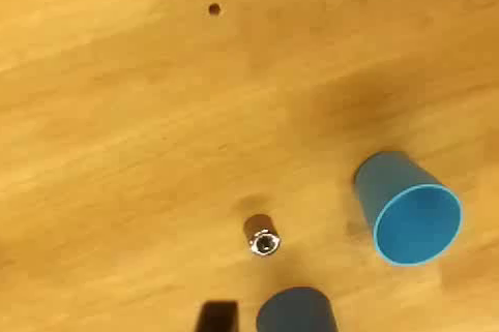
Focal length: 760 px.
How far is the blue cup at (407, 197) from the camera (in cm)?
65.4
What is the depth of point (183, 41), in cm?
56.4
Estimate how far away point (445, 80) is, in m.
0.638
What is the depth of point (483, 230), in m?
0.741
